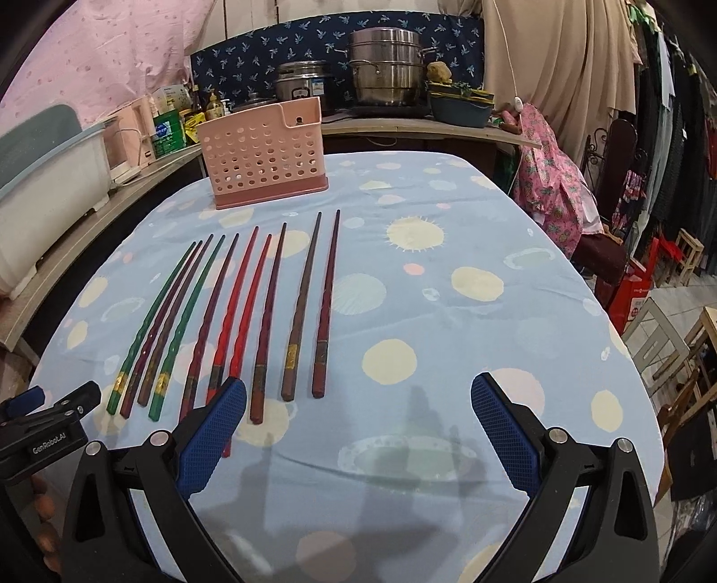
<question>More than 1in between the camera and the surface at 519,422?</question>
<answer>Yes</answer>
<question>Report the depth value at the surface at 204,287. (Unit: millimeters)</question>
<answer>246mm</answer>
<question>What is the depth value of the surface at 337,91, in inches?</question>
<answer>41.3in</answer>
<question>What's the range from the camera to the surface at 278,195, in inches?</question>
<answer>15.2in</answer>
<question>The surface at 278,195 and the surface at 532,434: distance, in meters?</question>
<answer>0.417m</answer>
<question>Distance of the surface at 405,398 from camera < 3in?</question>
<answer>No</answer>
